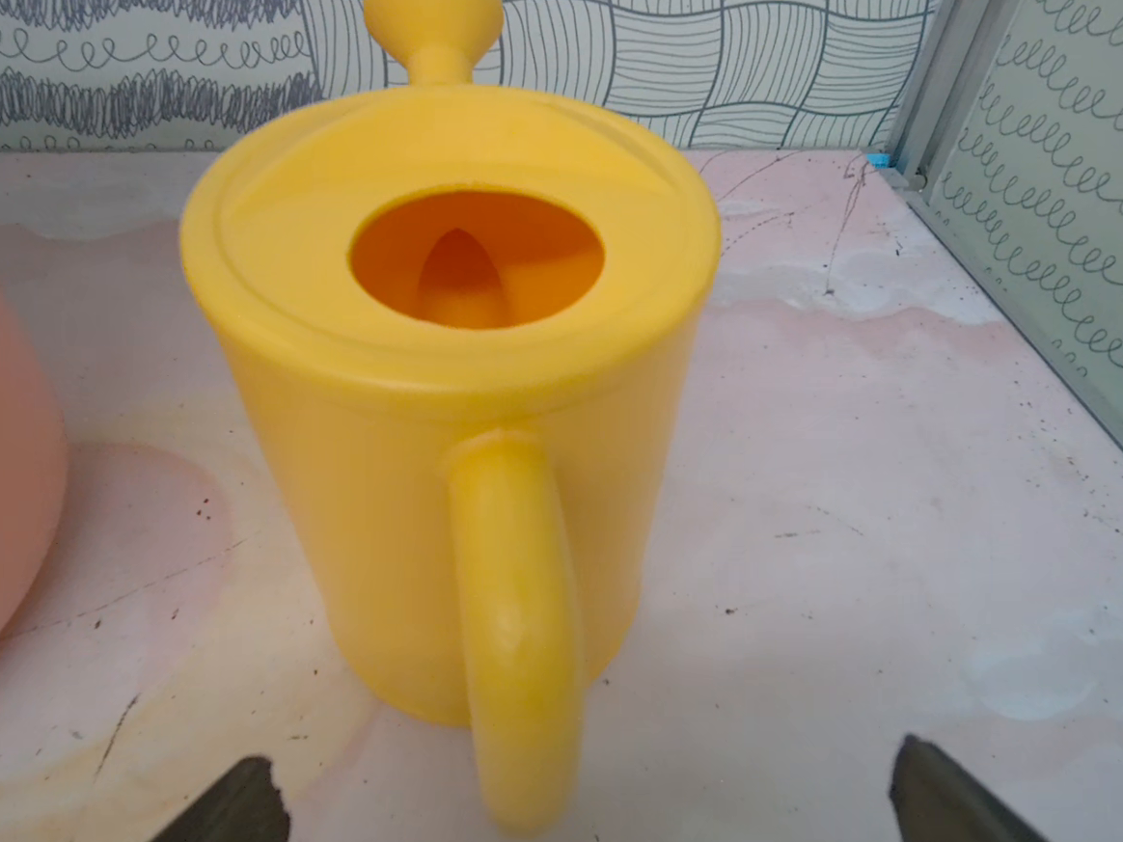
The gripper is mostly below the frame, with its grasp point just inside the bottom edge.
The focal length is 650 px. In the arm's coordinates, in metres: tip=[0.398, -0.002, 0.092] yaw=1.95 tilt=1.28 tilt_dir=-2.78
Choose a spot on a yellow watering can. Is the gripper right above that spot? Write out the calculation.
Yellow watering can: pixel (444, 413)
Going straight down, the gripper lands at: (584, 787)
Error right in the image ~ -0.023 m
Error up in the image ~ 0.032 m
Image right, in the arm's axes = (cos(yaw), sin(yaw)) = (cos(1.95), sin(1.95)) = (-0.370, 0.929)
Image up, in the arm's axes = (-sin(yaw), cos(yaw)) = (-0.929, -0.370)
Move = error right * image right + error up * image up = -0.023 * (-0.370, 0.929) + 0.032 * (-0.929, -0.370) = (-0.021, -0.033) m
New position = tip + move = (0.398, -0.002) + (-0.021, -0.033) = (0.377, -0.035) m
Distance to move = sqrt((-0.021)**2 + (-0.033)**2) = 0.039 m
Lined up (within 0.02 m)? 0.039 >= 0.02, so no
